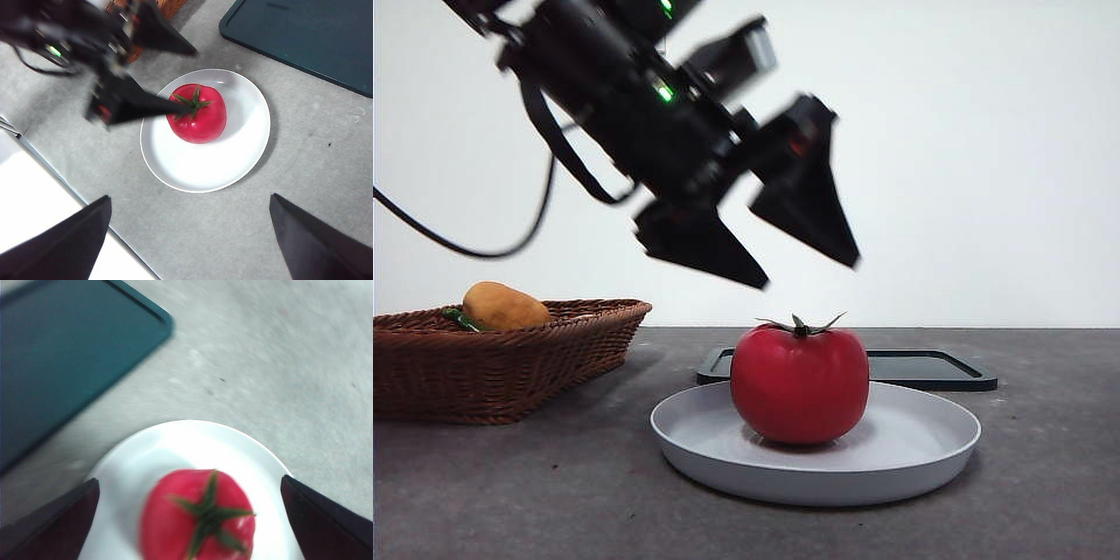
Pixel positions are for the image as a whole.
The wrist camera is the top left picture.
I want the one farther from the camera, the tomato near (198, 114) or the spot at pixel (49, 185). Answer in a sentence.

The spot at pixel (49, 185) is the more distant one.

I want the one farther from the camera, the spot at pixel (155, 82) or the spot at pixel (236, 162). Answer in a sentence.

The spot at pixel (155, 82) is the more distant one.

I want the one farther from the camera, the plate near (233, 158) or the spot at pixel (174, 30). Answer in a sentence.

The plate near (233, 158) is the more distant one.

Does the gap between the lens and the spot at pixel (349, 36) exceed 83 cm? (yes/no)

No.

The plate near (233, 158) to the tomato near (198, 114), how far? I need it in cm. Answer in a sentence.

It's about 8 cm.

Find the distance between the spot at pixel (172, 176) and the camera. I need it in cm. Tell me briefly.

Depth: 37 cm.

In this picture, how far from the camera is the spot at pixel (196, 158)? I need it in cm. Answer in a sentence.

I'd say 37 cm.

